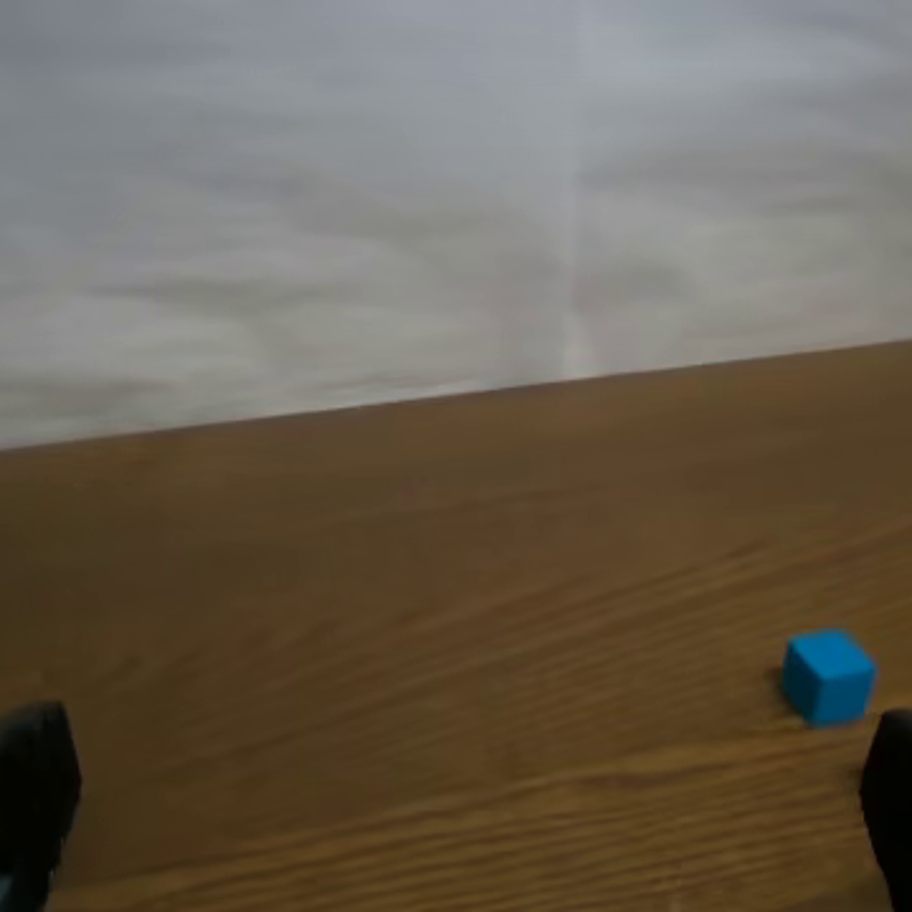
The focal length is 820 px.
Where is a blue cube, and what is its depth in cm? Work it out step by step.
Pixel: (829, 672)
Edge pixels: (829, 632), (829, 723)
Size in the image = 723 − 632 = 91 px
Actual size ≈ 3.8 cm
Distance from the camera = focal length × actual size / size in the image = 820 × 3.8 / 91 = 34.2 cm
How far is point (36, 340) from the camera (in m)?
0.570
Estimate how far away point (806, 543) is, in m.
0.466
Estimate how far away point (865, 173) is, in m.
0.673
